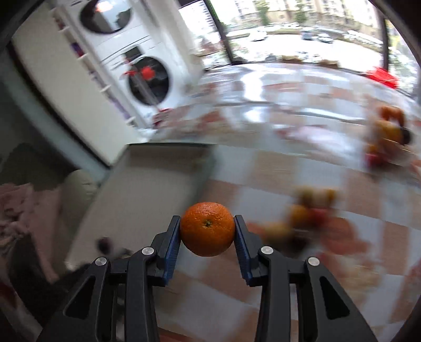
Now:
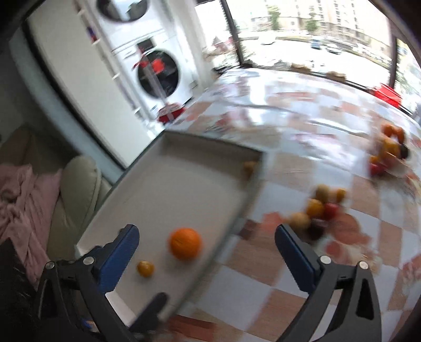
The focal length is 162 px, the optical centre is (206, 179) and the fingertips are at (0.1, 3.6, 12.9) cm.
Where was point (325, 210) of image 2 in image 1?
[310, 216]
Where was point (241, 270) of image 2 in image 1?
[213, 285]
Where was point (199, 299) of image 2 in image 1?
[174, 312]
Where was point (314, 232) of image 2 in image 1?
[297, 244]
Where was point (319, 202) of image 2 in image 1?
[302, 207]
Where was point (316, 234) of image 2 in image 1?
[299, 245]
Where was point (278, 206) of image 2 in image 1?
[254, 214]
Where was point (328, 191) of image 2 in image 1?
[313, 192]
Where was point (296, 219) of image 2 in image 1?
[274, 228]
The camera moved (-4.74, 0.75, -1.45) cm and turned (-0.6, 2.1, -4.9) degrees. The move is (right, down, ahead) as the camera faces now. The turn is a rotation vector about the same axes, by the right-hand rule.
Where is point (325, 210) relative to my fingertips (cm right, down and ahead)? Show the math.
Same point in image 1: (310, 216)
Lens distortion: too large to triangulate
Estimated depth ≈ 15.6 cm
Right of the camera ≈ 14.5 cm
Down from the camera ≈ 3.8 cm
From the fingertips = (right, down, depth) - fingertips = (14.5, 3.8, 15.6) - (0.1, 3.6, 12.9) = (14.4, 0.2, 2.7) cm
Would the fingertips close on that exact spot? no
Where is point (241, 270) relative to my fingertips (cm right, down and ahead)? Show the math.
Same point in image 1: (213, 285)
Lens distortion: too large to triangulate
Estimated depth ≈ 16.2 cm
Right of the camera ≈ 4.0 cm
Down from the camera ≈ 10.4 cm
From the fingertips = (right, down, depth) - fingertips = (4.0, 10.4, 16.2) - (0.1, 3.6, 12.9) = (3.9, 6.8, 3.3) cm
Would the fingertips close on that exact spot? no
